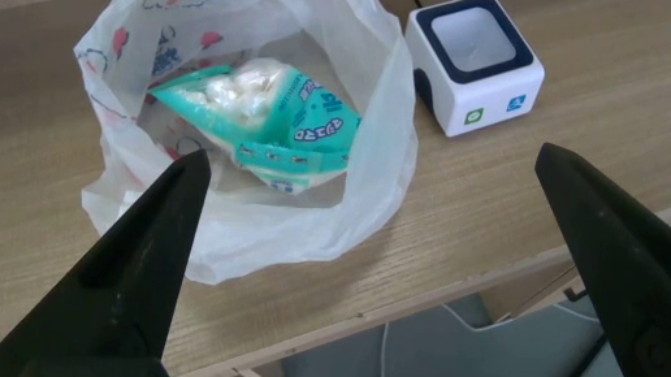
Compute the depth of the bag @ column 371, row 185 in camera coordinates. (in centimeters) 27.8 cm
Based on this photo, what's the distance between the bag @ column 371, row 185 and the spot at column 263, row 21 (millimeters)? 257 mm
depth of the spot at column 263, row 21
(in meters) 0.440 m
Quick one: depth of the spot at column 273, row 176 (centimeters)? 31.9 cm
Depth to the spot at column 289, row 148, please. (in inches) 12.5 in
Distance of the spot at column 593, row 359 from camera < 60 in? Yes
